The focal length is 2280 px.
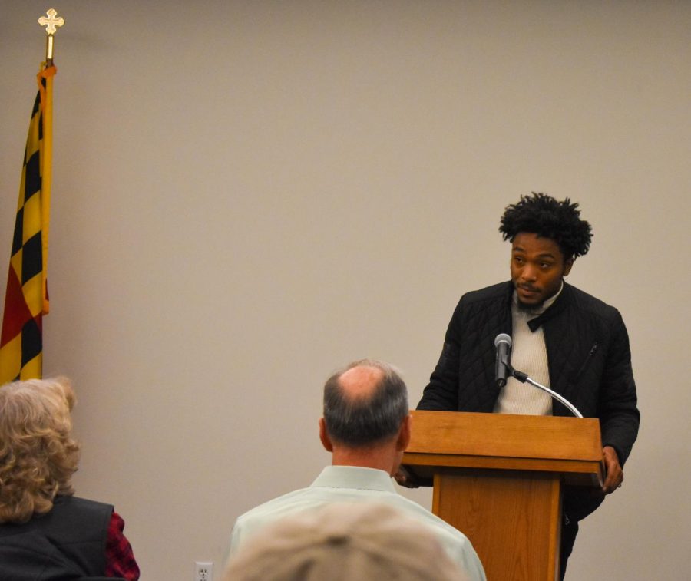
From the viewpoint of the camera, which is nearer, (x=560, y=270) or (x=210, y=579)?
(x=560, y=270)

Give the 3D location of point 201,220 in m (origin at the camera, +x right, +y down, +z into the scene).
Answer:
(-0.71, -0.35, 11.27)

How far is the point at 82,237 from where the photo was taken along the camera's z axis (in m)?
11.4

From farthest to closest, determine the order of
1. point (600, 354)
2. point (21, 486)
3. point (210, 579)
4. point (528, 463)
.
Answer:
point (210, 579)
point (600, 354)
point (528, 463)
point (21, 486)

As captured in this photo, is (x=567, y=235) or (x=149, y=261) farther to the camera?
(x=149, y=261)

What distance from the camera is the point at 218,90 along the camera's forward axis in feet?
37.3

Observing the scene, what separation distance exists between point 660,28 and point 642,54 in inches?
6.2

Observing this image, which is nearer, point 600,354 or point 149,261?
point 600,354

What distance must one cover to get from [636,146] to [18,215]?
2990 millimetres

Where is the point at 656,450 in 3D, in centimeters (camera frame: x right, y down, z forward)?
(143, 73, 1046)

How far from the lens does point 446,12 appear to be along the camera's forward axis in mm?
11133

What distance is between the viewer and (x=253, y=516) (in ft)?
12.7

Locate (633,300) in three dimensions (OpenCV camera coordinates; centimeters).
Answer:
(134, 5, 1062)

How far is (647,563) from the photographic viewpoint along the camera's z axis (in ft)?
34.0

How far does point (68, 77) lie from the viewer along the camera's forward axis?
37.8 feet

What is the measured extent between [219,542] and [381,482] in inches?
277

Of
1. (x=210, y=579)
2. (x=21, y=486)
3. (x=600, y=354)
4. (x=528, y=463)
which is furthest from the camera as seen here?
(x=210, y=579)

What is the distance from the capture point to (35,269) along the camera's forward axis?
1089 cm

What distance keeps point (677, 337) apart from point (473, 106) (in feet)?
5.01

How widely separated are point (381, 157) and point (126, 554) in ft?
20.3

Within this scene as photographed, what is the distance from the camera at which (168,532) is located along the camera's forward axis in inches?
436

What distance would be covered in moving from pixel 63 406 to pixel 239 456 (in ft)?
19.6

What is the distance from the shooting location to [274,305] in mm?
11141
